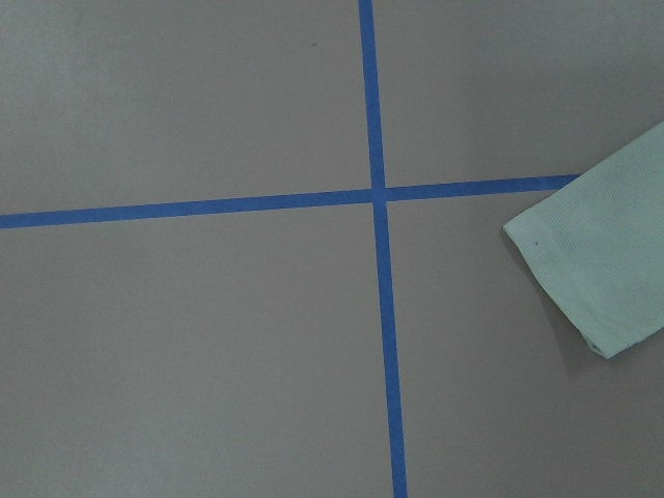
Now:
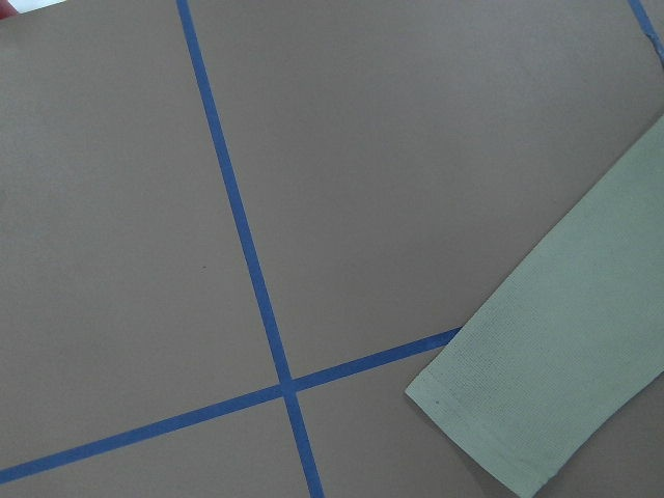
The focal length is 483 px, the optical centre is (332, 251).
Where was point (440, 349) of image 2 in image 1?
[551, 192]
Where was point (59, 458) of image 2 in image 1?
[129, 212]
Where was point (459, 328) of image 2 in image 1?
[577, 175]
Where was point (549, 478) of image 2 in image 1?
[633, 345]
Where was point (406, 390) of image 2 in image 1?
[504, 225]
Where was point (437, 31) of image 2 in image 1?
out of view
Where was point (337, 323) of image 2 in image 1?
[448, 139]
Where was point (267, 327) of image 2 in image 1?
[370, 126]
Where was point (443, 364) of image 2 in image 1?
[552, 207]
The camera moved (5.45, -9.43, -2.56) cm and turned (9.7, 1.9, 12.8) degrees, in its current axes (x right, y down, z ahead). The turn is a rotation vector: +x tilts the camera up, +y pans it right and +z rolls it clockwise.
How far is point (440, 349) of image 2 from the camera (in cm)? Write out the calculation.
Match in image 1: (551, 192)
Lens distortion: small
Without the rotation = (551, 192) rotated by (-9.7, -1.9, -12.8) degrees = (520, 230)
Shift in y = 230 − 349 = -119 px
Pixels from centre = 230 − 251 = -21 px
Depth = (focal length × move down − pixels from centre × move ahead) ÷ shift = (483 × (-9.43) − (-21) × (-2.56)) ÷ (-119) = (-4554.69 − 53.76) ÷ (-119) = -4608.45 ÷ (-119) = 38.7 cm
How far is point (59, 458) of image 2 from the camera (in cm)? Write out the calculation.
Match in image 1: (129, 212)
Lens distortion: small
Without the rotation = (129, 212) rotated by (-9.7, -1.9, -12.8) degrees = (114, 342)
Shift in y = 342 − 458 = -116 px
Pixels from centre = 342 − 251 = 91 px
Depth = (focal length × move down − pixels from centre × move ahead) ÷ shift = (483 × (-9.43) − 91 × (-2.56)) ÷ (-116) = (-4554.69 − (-232.96)) ÷ (-116) = -4321.73 ÷ (-116) = 37.3 cm
